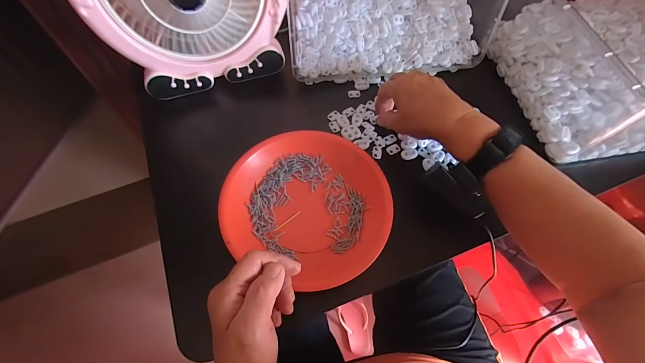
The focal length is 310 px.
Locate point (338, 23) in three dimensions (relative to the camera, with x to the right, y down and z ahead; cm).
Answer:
(2.3, -23.6, 45.9)

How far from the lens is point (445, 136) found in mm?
332

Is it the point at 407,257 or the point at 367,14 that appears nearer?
the point at 407,257

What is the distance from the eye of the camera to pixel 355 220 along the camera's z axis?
36.7 centimetres

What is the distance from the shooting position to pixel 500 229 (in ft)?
1.141

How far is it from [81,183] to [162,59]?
128.9 cm

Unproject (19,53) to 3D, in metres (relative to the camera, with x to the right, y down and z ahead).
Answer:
(-1.056, -0.445, 1.057)

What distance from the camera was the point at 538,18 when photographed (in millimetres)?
466

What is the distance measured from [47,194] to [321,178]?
1413mm

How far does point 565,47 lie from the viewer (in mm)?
431

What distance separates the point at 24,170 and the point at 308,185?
1.459 m

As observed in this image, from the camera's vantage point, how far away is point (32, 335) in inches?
45.00

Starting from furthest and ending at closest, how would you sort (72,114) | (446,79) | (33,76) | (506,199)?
(72,114) > (33,76) > (446,79) > (506,199)

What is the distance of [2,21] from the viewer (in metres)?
1.006

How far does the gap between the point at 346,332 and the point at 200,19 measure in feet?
3.082

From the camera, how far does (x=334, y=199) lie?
379 mm

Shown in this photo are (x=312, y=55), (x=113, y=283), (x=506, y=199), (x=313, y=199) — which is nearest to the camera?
(x=506, y=199)

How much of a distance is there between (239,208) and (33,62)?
4.220ft

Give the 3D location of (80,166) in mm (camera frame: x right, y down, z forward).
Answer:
(-1069, -63, 1336)

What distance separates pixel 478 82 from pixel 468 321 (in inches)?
15.06

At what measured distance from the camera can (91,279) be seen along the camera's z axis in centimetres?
134.2

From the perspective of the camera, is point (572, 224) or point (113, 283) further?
point (113, 283)

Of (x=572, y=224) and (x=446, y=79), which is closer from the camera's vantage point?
(x=572, y=224)
